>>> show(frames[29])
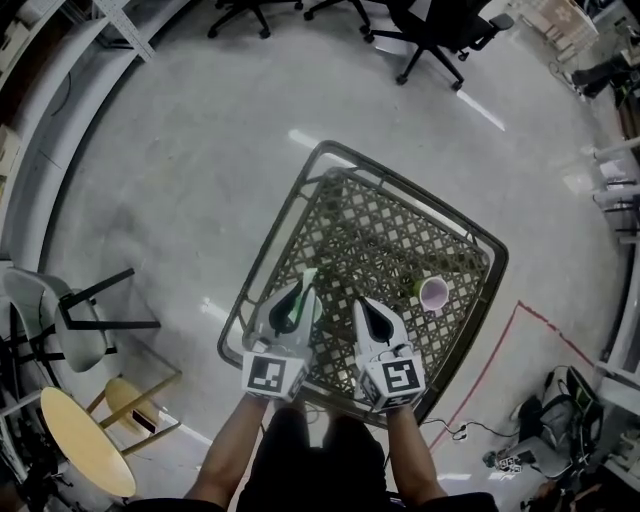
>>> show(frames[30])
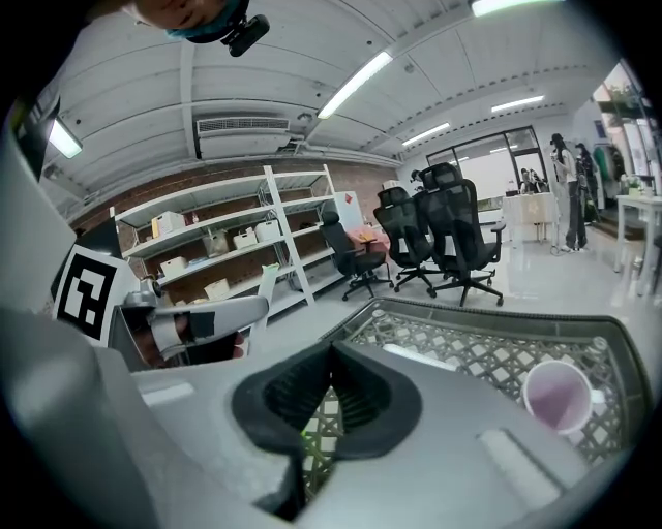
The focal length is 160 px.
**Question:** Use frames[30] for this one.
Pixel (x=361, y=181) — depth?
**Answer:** 12.3 feet

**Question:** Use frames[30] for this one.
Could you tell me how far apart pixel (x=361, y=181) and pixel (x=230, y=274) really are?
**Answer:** 12.1 feet

